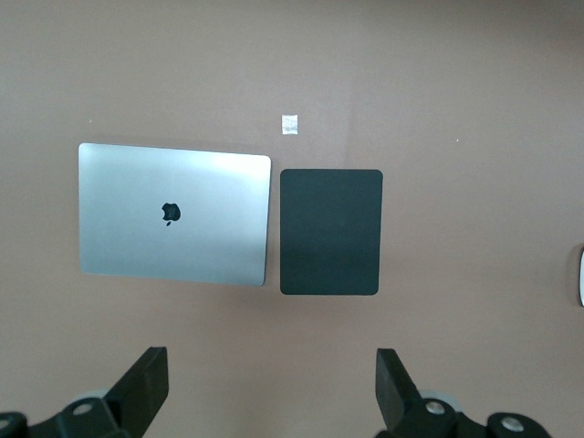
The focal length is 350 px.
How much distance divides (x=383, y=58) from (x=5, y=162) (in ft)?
2.055

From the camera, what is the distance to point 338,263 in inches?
22.97

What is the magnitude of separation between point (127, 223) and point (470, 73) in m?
0.591

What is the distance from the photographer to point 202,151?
555 mm

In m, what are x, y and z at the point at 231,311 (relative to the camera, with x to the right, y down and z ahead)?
(-0.107, 0.149, 0.596)

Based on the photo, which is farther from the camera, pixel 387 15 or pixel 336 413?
pixel 336 413

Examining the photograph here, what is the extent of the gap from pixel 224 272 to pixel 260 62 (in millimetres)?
336

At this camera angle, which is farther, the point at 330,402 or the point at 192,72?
the point at 330,402

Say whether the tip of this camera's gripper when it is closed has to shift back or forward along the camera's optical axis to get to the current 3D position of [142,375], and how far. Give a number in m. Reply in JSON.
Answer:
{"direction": "back", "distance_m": 0.037}

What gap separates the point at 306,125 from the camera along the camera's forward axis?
21.86 inches

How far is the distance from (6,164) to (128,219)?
21.7 cm

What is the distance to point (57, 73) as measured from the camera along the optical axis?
0.549 m

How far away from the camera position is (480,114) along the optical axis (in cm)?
55.1

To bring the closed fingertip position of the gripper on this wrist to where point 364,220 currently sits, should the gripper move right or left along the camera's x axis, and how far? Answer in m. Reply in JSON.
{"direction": "right", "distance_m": 0.123}

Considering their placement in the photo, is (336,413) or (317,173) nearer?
(317,173)

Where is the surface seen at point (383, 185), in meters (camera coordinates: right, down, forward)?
(0.142, -0.060, 0.567)

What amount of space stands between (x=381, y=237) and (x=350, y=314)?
0.139 metres

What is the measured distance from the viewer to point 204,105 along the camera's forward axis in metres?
0.553

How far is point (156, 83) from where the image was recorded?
1.802 feet

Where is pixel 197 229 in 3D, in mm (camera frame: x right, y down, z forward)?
(-156, 10, 569)

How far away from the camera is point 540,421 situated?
61.8 centimetres

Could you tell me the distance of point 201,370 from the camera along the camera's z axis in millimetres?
611

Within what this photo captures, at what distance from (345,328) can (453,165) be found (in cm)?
32.1

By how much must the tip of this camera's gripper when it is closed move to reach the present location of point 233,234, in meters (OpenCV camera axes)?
(-0.089, -0.045, 0.405)

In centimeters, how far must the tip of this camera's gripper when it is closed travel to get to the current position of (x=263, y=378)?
49.5
